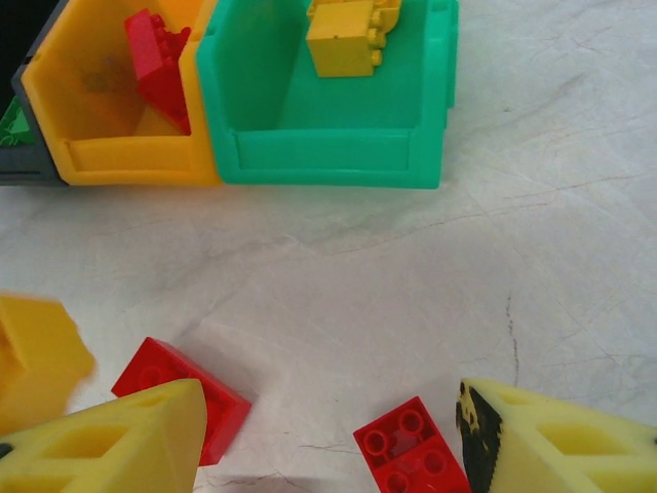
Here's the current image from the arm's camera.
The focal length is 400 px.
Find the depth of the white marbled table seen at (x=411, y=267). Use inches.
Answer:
I'd estimate 8 in.
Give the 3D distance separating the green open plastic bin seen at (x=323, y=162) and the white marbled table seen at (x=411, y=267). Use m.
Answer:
It's about 0.07 m.
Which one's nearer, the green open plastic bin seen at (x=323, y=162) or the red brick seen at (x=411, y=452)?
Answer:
The red brick is nearer the lens.
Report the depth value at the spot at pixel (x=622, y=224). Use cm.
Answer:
I'd estimate 19 cm.
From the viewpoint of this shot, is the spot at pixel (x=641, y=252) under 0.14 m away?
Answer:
no
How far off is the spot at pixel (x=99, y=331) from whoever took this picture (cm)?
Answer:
25 cm or so.
